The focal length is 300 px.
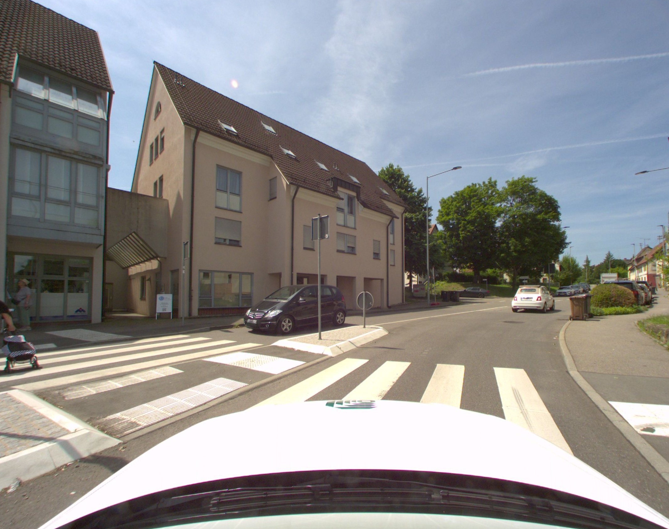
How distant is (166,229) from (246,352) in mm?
12570

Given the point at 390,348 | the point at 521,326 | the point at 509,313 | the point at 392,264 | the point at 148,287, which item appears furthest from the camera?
the point at 392,264

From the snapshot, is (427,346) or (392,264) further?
(392,264)

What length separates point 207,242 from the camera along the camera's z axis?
15584mm

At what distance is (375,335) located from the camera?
886 cm

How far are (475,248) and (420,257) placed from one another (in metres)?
22.0

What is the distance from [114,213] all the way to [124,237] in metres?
1.14

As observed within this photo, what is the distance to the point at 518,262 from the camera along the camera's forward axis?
4305 centimetres

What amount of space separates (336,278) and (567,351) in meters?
13.9

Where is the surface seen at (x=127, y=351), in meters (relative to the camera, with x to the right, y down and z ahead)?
(-4.81, 2.00, 7.16)

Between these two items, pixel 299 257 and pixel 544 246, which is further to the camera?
pixel 544 246

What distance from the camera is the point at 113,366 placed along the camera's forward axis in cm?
579

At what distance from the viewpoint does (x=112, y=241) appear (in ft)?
48.7

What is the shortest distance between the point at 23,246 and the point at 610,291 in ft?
77.1

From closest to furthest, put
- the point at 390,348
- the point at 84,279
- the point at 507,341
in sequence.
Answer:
the point at 390,348, the point at 507,341, the point at 84,279

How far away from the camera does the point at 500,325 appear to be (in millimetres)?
10822

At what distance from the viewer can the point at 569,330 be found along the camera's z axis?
886 cm

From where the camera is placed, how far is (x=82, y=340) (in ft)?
27.8

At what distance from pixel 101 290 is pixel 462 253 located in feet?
144

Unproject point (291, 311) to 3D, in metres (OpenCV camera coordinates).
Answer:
(-1.36, 1.51, 9.76)

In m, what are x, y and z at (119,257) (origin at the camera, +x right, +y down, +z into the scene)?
(-14.30, -0.44, 20.97)

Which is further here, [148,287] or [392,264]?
[392,264]

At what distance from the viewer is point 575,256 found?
68142mm
